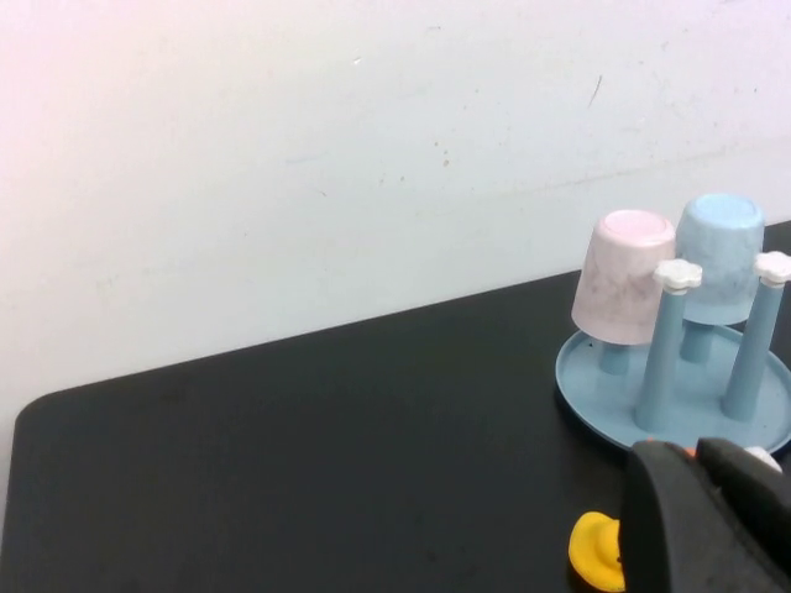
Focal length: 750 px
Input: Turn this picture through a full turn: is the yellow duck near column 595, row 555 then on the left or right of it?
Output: right
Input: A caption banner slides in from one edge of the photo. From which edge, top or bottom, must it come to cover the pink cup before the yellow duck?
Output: top
